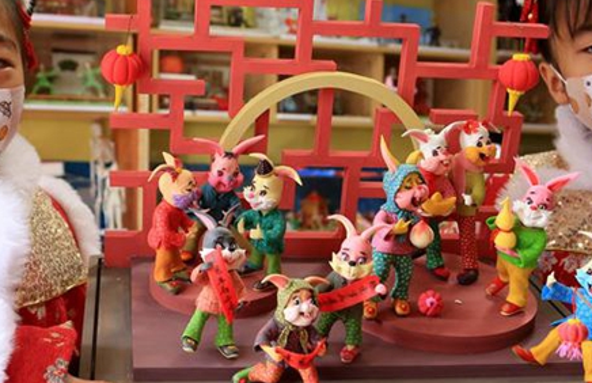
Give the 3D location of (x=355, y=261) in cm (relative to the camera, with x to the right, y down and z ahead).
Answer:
(5, 6, 79)

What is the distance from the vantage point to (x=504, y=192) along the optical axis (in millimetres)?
1123

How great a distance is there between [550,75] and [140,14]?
0.56 metres

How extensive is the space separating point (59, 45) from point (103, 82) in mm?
199

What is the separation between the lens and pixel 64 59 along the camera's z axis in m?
3.03

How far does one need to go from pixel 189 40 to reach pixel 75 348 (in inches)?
14.5

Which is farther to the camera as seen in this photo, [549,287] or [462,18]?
[462,18]

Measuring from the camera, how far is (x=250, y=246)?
944mm

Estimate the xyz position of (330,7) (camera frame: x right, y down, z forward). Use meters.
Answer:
(0.14, -0.73, 3.43)

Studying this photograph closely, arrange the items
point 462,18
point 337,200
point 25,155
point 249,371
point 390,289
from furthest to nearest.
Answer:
point 462,18, point 337,200, point 25,155, point 390,289, point 249,371

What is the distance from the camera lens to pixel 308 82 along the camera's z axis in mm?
967

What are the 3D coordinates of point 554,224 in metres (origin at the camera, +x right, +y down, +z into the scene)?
(0.34, 0.04, 1.12)

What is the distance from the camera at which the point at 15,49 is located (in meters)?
1.01

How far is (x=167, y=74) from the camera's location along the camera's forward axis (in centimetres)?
311

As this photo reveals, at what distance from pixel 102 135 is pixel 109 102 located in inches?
7.8

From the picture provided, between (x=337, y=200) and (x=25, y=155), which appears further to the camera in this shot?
(x=337, y=200)

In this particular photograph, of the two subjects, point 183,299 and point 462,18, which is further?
point 462,18

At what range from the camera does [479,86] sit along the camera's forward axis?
3596 millimetres

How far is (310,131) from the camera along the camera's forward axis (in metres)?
3.30

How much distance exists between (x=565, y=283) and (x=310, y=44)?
44 cm

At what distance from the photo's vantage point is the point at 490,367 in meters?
0.82

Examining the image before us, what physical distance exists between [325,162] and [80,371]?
395 mm

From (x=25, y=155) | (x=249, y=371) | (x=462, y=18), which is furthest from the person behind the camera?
(x=462, y=18)
